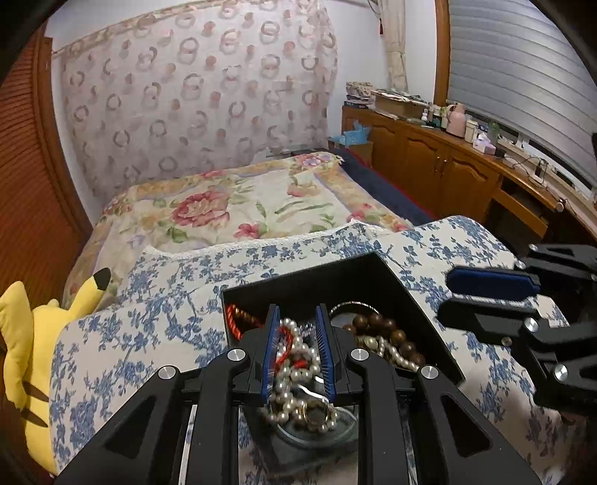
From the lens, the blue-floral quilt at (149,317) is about 19.9 cm away.
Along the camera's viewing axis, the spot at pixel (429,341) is 13.3 cm out.
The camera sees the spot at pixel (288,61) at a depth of 137.5 cm.
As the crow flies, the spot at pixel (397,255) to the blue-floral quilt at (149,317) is 29.4 cm.
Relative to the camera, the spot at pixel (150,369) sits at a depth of 15.9 cm.
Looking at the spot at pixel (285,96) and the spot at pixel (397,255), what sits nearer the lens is the spot at pixel (397,255).
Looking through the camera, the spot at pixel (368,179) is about 105.4 cm away.
